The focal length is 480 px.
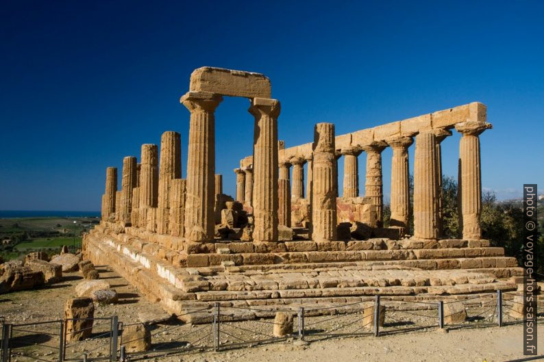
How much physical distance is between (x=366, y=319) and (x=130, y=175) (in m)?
19.8

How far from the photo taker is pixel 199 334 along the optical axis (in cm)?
949

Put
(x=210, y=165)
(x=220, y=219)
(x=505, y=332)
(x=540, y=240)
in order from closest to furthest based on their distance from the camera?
1. (x=505, y=332)
2. (x=210, y=165)
3. (x=220, y=219)
4. (x=540, y=240)

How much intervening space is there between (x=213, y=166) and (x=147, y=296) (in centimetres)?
430

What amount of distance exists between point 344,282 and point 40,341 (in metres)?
7.20

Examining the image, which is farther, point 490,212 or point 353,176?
point 490,212

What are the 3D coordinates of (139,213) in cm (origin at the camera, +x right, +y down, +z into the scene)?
(-635, 158, 2312)

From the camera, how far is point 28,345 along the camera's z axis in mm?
8891

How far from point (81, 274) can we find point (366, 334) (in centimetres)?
1302

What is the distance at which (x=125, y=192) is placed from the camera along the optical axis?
86.6ft

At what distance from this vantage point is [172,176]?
19.6 metres

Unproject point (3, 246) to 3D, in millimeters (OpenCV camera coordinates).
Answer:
(-31414, 7683, 56406)

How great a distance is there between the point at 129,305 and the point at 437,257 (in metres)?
10.4

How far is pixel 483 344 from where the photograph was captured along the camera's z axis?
356 inches

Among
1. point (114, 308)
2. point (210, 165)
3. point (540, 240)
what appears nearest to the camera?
point (114, 308)

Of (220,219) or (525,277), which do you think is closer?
(525,277)

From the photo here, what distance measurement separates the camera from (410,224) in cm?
3444

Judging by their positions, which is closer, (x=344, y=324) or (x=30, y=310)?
(x=344, y=324)

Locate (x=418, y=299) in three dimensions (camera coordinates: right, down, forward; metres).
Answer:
(3.83, 3.11, 12.66)

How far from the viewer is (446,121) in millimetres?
18922

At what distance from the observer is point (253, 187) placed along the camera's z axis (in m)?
15.6

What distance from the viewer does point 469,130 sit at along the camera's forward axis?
59.1 feet

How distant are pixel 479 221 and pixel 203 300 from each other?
11800mm
